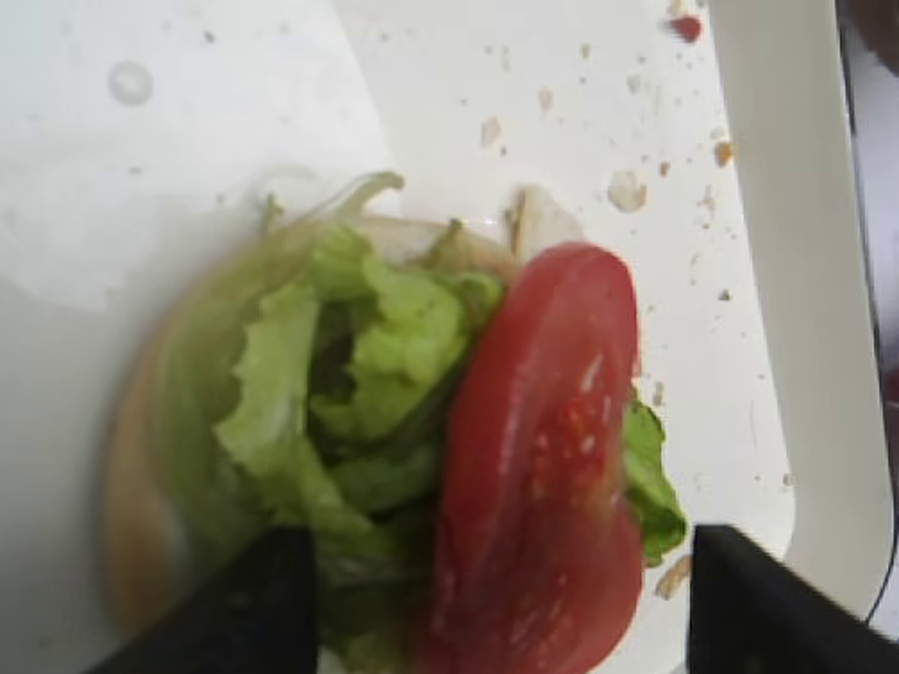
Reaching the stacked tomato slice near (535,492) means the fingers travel 0.004 m to the right, 0.010 m up and 0.009 m forward.
